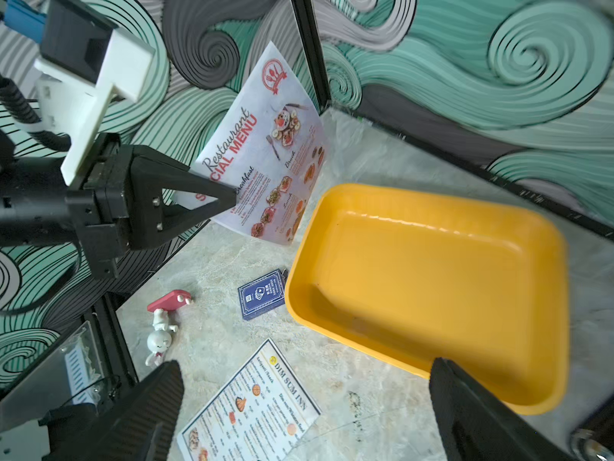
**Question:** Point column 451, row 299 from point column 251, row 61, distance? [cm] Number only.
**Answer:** 58.7

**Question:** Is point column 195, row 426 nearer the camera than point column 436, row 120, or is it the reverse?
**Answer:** point column 195, row 426

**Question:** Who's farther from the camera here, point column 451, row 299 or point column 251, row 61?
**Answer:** point column 251, row 61

